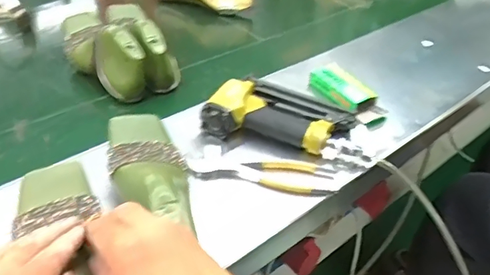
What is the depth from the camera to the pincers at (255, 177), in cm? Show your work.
Edge pixels: (188, 167), (337, 191)
Real span across the line of sight ≈ 19.2 cm
Span in pixels = √((337 - 188)² + (191 - 167)²) = 151 px
Focal length ≈ 470 px
Distance = focal length · real span / span in pixels = 470 · 19.2 / 151 = 59.8 cm
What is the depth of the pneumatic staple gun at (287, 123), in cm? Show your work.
Edge pixels: (200, 126), (376, 162)
Real span across the line of sight ≈ 26.0 cm
Span in pixels = √((376 - 200)² + (162 - 126)²) = 180 px
Distance = focal length · real span / span in pixels = 470 · 26.0 / 180 = 67.9 cm
